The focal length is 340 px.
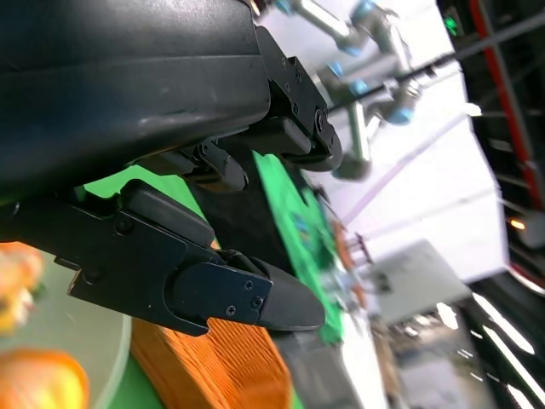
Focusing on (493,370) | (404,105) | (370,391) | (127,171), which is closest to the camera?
(127,171)

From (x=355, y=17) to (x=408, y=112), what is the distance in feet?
1.69

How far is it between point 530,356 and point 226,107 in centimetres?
674.0

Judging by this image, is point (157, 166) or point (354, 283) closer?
point (157, 166)

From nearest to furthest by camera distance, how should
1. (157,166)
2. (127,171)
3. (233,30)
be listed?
1. (233,30)
2. (157,166)
3. (127,171)

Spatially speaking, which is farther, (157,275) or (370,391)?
(370,391)

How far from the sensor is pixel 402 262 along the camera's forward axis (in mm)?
1590

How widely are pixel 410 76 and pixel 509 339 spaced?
588.3 cm

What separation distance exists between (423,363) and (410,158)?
471.8cm

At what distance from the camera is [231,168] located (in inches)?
5.91

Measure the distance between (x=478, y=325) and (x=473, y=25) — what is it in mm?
4315

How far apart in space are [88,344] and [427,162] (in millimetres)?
2084

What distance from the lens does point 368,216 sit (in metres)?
2.14

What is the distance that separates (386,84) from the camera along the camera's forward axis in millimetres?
879

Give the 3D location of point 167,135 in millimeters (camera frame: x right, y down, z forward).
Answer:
(-19, -12, 57)

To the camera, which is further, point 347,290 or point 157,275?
point 347,290

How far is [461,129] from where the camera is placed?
197.0 centimetres

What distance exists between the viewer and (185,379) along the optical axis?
34.6 centimetres

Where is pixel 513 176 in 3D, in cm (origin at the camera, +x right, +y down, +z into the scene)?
(340.6, -40.8, 476.1)

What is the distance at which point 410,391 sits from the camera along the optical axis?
18.048 ft

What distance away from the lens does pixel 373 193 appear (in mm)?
2142

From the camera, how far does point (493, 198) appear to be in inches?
79.23

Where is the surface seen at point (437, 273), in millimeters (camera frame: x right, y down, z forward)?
(694, 296, 1446)
